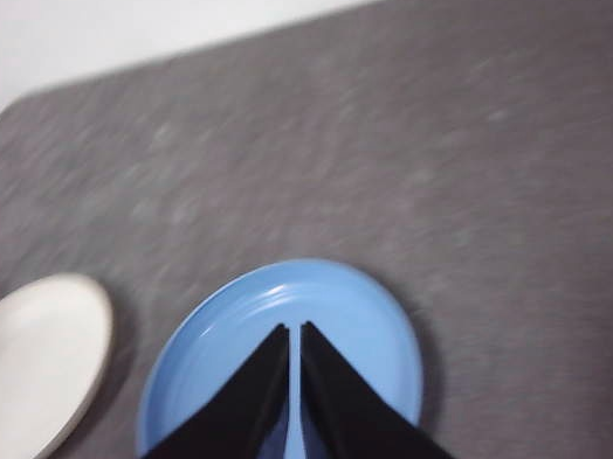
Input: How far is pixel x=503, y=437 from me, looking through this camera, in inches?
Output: Somewhere near 12.0 in.
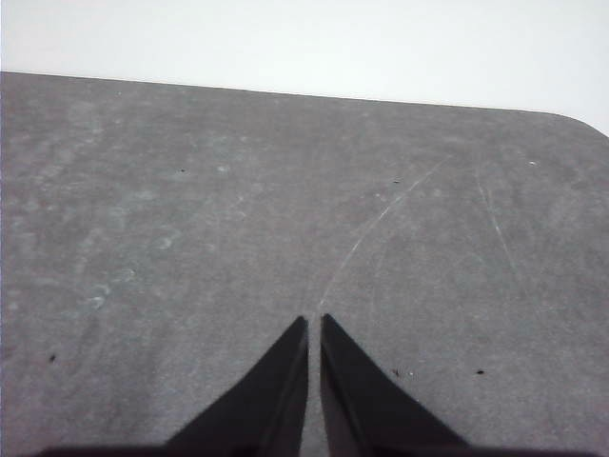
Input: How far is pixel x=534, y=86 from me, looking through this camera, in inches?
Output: Somewhere near 26.7 in.
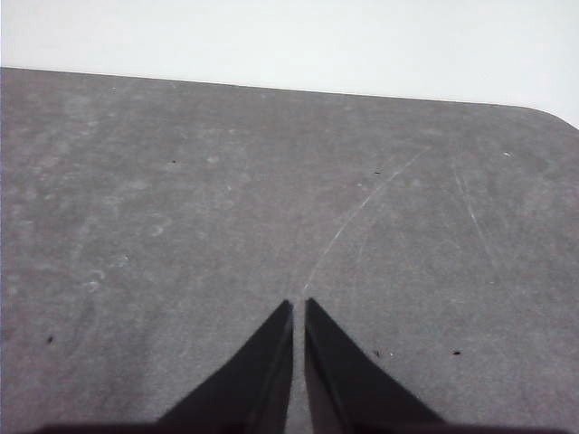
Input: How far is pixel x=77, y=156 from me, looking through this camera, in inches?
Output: Somewhere near 16.8 in.
